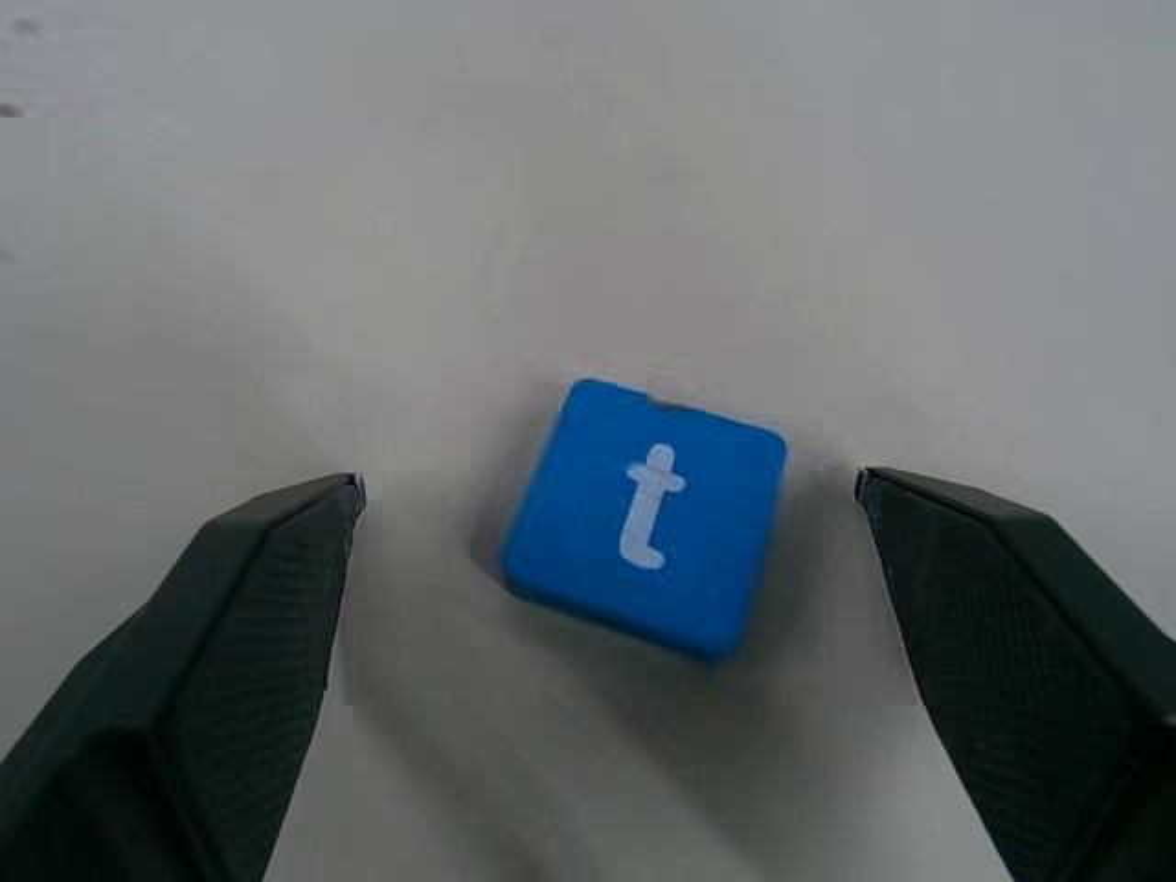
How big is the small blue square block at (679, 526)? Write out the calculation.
Actual size ≈ 3.4 cm
Endpoints: (534, 479), (765, 554)
Apparent size = √((765 − 534)² + (554 − 479)²) = 243 px
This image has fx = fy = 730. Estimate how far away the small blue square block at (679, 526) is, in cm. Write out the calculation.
Depth = focal length × actual size ÷ apparent size = 730 × 3.4 ÷ 243 = 10.2 cm
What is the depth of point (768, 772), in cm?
9.7
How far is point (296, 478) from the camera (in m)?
0.12
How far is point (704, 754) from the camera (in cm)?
10.0
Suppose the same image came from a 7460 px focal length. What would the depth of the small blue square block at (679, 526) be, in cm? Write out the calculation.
Depth = focal length × actual size ÷ apparent size = 7460 × 3.4 ÷ 243 = 104.4 cm
